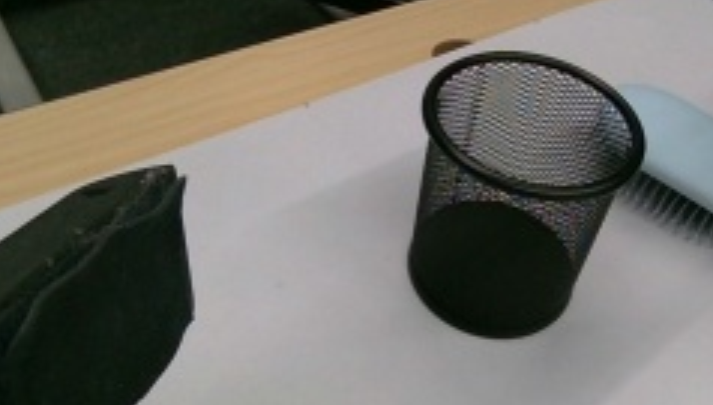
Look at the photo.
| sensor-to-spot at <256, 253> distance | 324 mm |
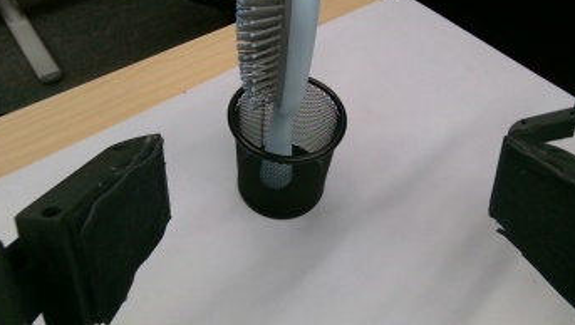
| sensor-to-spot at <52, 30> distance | 1403 mm |
